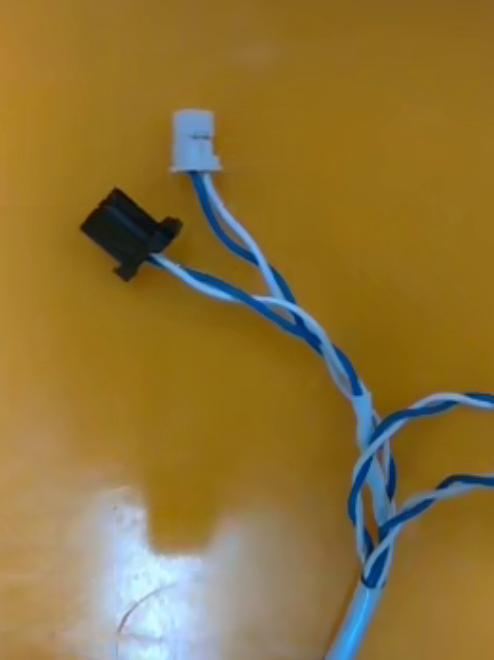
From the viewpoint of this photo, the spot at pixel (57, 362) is 12.0 cm away.
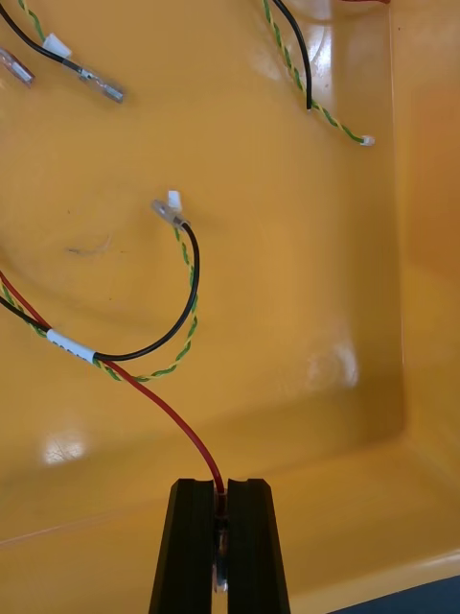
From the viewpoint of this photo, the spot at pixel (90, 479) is 19.5 cm away.
